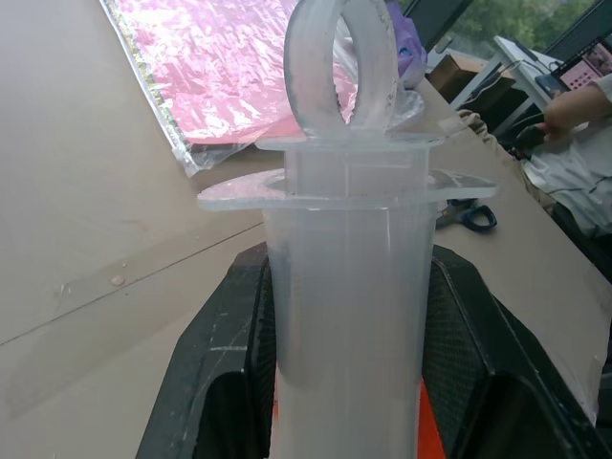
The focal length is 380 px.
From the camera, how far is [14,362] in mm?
207

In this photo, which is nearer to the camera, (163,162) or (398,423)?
(398,423)

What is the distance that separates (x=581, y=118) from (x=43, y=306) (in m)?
1.123

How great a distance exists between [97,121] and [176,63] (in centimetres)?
9.9

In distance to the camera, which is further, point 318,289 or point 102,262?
point 102,262

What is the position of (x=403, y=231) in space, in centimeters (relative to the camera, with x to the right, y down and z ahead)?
(1.7, 0.1, 7.2)

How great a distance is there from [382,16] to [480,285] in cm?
5.5

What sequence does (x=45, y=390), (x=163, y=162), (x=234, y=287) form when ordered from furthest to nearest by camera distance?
1. (x=163, y=162)
2. (x=45, y=390)
3. (x=234, y=287)

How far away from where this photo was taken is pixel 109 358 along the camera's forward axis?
0.763 ft

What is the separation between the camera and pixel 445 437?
6.8 centimetres

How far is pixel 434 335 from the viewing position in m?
0.077

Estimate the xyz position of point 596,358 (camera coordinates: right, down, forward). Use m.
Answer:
(0.386, 0.183, 0.505)

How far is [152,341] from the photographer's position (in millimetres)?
251

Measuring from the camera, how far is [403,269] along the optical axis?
74 millimetres

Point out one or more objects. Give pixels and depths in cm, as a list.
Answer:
- syringe barrel (348, 288): 7.3 cm

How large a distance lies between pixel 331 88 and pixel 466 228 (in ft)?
1.646

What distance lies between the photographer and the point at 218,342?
0.205ft

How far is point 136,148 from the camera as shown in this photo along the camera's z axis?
0.330m
